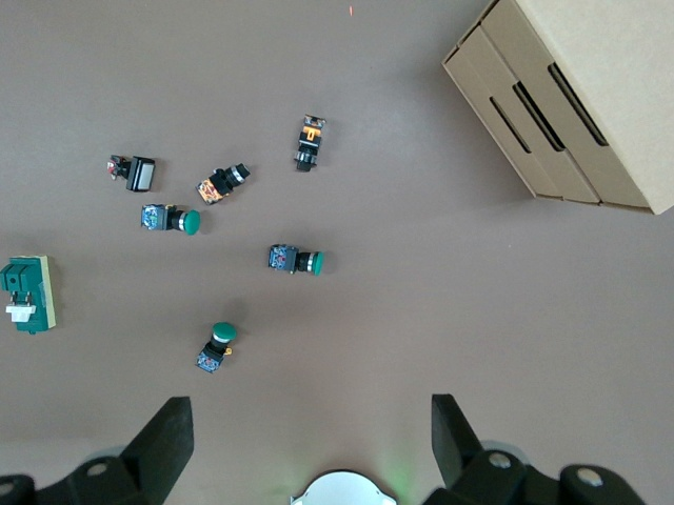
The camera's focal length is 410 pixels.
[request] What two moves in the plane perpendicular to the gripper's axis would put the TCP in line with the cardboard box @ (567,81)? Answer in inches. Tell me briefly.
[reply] Move 8.2 inches right and 7.3 inches up.
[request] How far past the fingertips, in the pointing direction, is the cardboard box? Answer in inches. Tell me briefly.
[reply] The cardboard box: 8.0 inches.
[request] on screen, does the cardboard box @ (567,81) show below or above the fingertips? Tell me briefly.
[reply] In the picture, the cardboard box @ (567,81) is above the fingertips.
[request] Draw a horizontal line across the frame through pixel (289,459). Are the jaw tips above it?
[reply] Yes.
